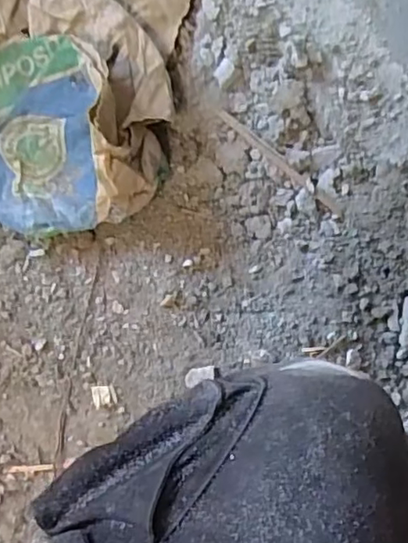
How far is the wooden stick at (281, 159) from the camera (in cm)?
52.7
